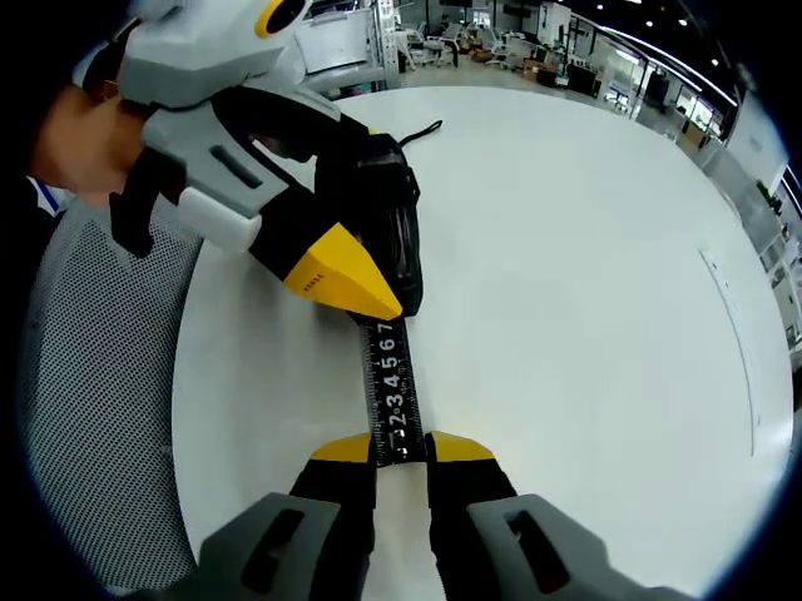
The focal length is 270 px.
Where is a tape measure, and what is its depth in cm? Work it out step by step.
Pixel: (394, 413)
Edge pixels: (366, 394), (415, 387)
Span in the image = √((415 - 366)² + (394 - 387)²) = 49 px
Physical span ≈ 2.3 cm
Depth = focal length × physical span / span in the image = 270 × 2.3 / 49 = 12.7 cm
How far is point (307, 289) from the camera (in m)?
0.099
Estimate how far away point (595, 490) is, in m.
0.097
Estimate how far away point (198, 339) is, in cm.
16.0
